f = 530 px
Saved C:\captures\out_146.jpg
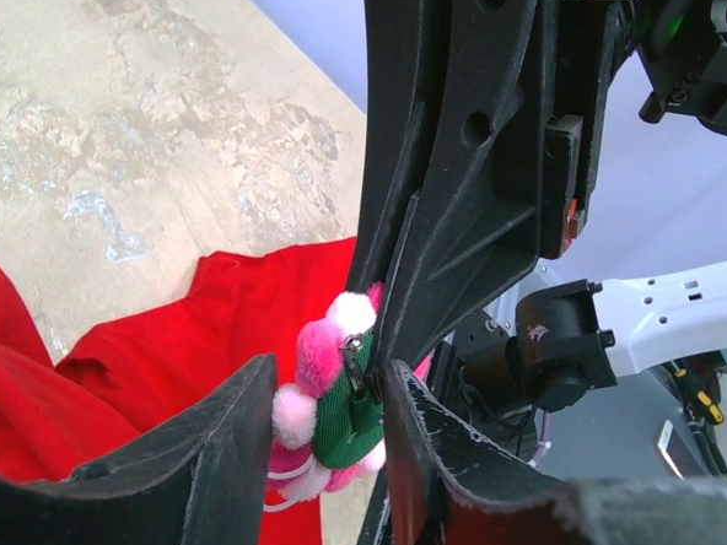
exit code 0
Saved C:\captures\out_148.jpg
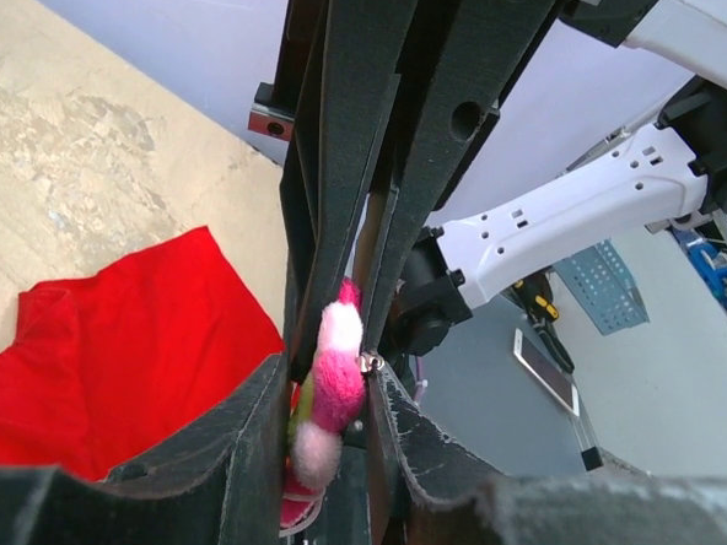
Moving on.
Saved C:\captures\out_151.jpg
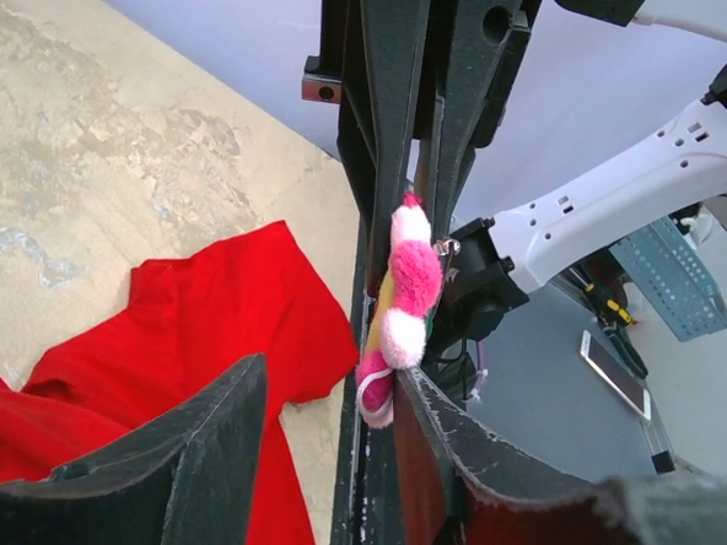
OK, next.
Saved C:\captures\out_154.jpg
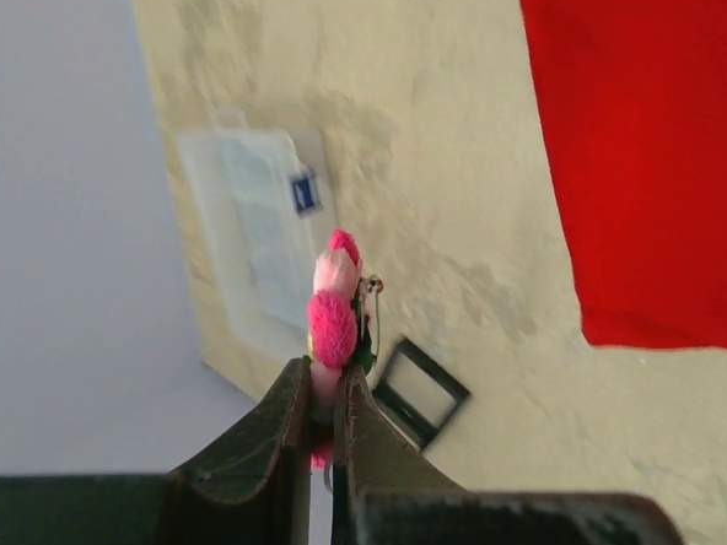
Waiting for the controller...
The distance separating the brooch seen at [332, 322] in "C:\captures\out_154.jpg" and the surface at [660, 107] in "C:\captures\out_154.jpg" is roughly 19.3 cm.
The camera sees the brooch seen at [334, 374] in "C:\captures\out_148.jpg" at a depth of 12.3 cm.
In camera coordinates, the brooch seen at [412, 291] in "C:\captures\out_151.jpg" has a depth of 13.3 cm.
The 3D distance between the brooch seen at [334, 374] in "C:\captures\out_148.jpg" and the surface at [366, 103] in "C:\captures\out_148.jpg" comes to 6.8 cm.
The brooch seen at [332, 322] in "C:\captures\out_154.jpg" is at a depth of 13.2 cm.
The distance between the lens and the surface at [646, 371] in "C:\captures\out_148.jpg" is 251.7 cm.
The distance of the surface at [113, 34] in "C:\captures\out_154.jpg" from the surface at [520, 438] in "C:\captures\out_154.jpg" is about 48.8 cm.
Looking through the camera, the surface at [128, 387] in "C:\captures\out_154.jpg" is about 63.6 cm away.
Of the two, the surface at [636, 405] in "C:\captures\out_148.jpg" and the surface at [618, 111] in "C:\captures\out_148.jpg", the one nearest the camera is the surface at [618, 111] in "C:\captures\out_148.jpg".
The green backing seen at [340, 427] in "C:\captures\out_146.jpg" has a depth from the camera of 14.9 cm.
